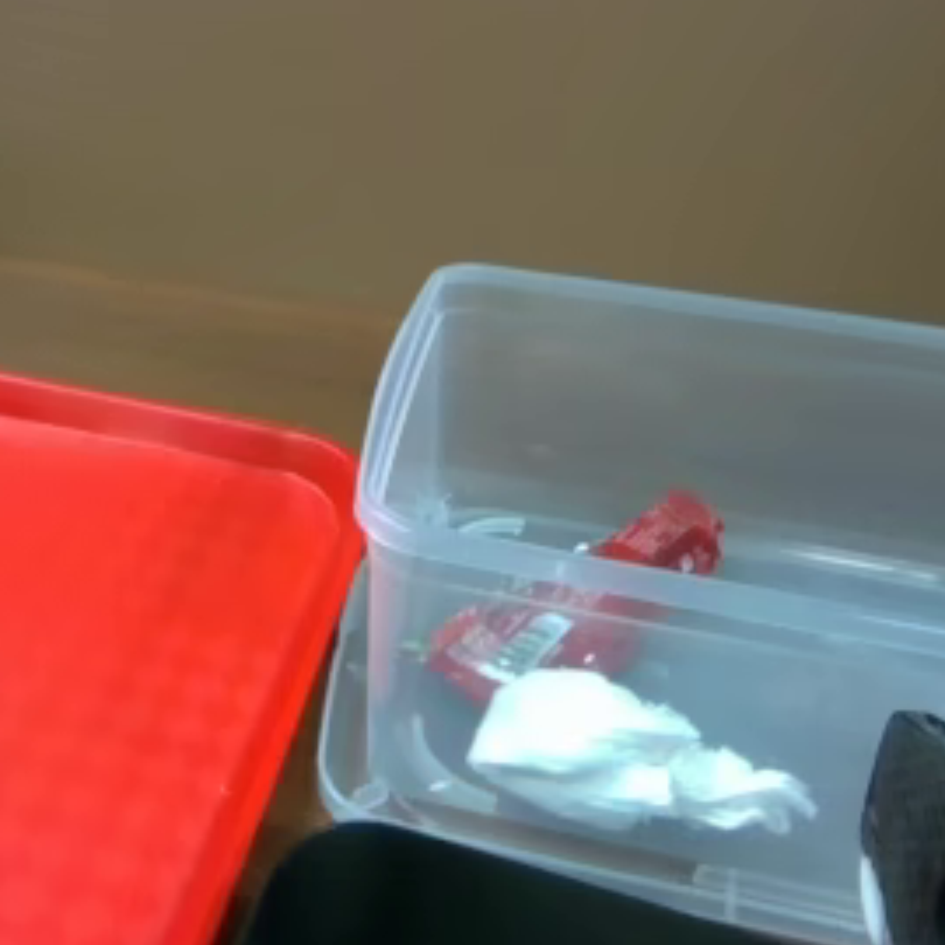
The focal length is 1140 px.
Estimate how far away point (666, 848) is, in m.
0.301
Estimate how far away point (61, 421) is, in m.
0.497
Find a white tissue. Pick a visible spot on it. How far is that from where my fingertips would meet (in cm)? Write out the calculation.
Where the fingertips would meet: pixel (319, 762), depth ≈ 9.5 cm
White tissue: pixel (586, 750), depth ≈ 29.5 cm
Forward = object depth - fingertip depth = 29.5 - 9.5 = 20.0 cm
Right of the fingertips ≈ 6.9 cm
Down from the fingertips ≈ 7.1 cm
Total distance = √(forward² + right² + down²) = √(20.0² + 6.9² + 7.1²) = 22.3 cm
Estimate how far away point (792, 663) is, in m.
0.262
